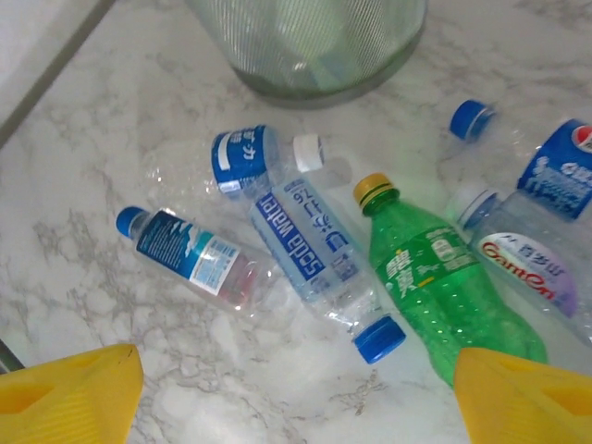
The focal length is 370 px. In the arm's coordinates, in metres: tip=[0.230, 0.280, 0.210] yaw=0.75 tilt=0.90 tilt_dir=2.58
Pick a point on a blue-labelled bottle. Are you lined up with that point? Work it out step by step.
Blue-labelled bottle: at (560, 180)
Where the gripper would land if lowered vertically: (381, 381)
Offset right in the image ≈ 0.126 m
Offset up in the image ≈ 0.113 m
Image right, in the arm's axes = (cos(yaw), sin(yaw)) = (cos(0.75), sin(0.75)) = (0.732, 0.682)
Image up, in the arm's axes = (-sin(yaw), cos(yaw)) = (-0.682, 0.732)
Move = offset right * image right + offset up * image up = 0.126 * (0.732, 0.682) + 0.113 * (-0.682, 0.732) = (0.015, 0.169) m
Target = tip + move = (0.230, 0.280) + (0.015, 0.169) = (0.245, 0.449) m
Length of the move = sqrt(0.015^2 + 0.169^2) = 0.170 m
Lined up (within 0.02 m)? 0.170 >= 0.02, so no
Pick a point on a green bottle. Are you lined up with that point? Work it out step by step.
Green bottle: at (435, 278)
Where the gripper would land if lowered vertically: (381, 381)
Offset right in the image ≈ 0.044 m
Offset up in the image ≈ 0.055 m
Image right, in the arm's axes = (cos(yaw), sin(yaw)) = (cos(0.75), sin(0.75)) = (0.732, 0.682)
Image up, in the arm's axes = (-sin(yaw), cos(yaw)) = (-0.682, 0.732)
Move = offset right * image right + offset up * image up = 0.044 * (0.732, 0.682) + 0.055 * (-0.682, 0.732) = (-0.005, 0.070) m
Target = tip + move = (0.230, 0.280) + (-0.005, 0.070) = (0.225, 0.350) m
Length of the move = sqrt((-0.005)^2 + 0.070^2) = 0.070 m
Lined up (within 0.02 m)? 0.070 >= 0.02, so no
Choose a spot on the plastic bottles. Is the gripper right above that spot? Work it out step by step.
Plastic bottles: at (305, 244)
Where the gripper would land if lowered vertically: (381, 381)
Offset right in the image ≈ -0.037 m
Offset up in the image ≈ 0.086 m
Image right, in the arm's axes = (cos(yaw), sin(yaw)) = (cos(0.75), sin(0.75)) = (0.732, 0.682)
Image up, in the arm's axes = (-sin(yaw), cos(yaw)) = (-0.682, 0.732)
Move = offset right * image right + offset up * image up = -0.037 * (0.732, 0.682) + 0.086 * (-0.682, 0.732) = (-0.086, 0.038) m
Target = tip + move = (0.230, 0.280) + (-0.086, 0.038) = (0.144, 0.318) m
Length of the move = sqrt((-0.086)^2 + 0.038^2) = 0.094 m
Lined up (within 0.02 m)? 0.094 >= 0.02, so no
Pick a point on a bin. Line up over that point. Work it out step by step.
Bin: at (278, 47)
Where the gripper would land if lowered vertically: (381, 381)
Offset right in the image ≈ -0.050 m
Offset up in the image ≈ 0.252 m
Image right, in the arm's axes = (cos(yaw), sin(yaw)) = (cos(0.75), sin(0.75)) = (0.732, 0.682)
Image up, in the arm's axes = (-sin(yaw), cos(yaw)) = (-0.682, 0.732)
Move = offset right * image right + offset up * image up = -0.050 * (0.732, 0.682) + 0.252 * (-0.682, 0.732) = (-0.208, 0.150) m
Target = tip + move = (0.230, 0.280) + (-0.208, 0.150) = (0.022, 0.430) m
Length of the move = sqrt((-0.208)^2 + 0.150^2) = 0.256 m
Lined up before moving (within 0.02 m)? 0.256 >= 0.02, so no
